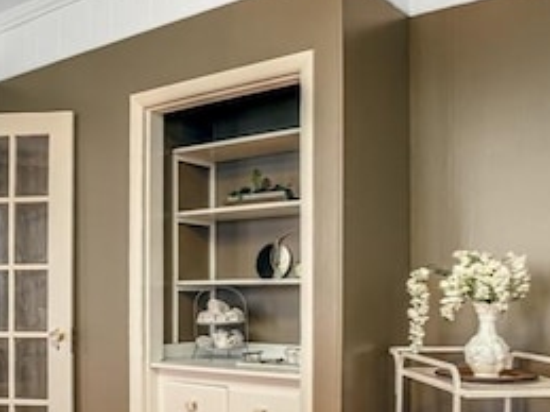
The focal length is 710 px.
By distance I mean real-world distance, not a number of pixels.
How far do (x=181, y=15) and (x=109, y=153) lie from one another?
751 mm

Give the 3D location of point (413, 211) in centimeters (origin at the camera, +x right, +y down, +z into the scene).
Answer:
(61, 4, 328)

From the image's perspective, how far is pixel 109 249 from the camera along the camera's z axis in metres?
3.52

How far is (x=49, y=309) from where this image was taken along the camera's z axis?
3581 millimetres

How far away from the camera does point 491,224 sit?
122 inches

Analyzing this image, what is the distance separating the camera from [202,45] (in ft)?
10.8

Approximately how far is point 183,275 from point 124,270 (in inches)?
12.8

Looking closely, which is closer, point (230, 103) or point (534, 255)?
point (534, 255)

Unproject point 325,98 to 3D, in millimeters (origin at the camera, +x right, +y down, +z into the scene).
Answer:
(189, -408, 2893)

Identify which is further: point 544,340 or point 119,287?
point 119,287

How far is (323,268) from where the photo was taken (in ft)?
9.24

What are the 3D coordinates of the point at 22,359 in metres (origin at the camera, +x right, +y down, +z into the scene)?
(-1.35, 0.82, 3.58)

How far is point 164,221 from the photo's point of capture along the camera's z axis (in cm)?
353

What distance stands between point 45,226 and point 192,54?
3.90 ft

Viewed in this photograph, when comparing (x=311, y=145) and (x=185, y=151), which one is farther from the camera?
(x=185, y=151)

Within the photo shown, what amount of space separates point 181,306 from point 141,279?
333 millimetres

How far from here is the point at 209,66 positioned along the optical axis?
3.25m

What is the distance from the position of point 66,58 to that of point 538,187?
95.8 inches

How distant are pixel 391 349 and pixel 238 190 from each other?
1.26 metres

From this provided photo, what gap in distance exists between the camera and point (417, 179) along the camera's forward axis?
3.29m

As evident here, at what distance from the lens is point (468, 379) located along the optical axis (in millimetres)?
2466
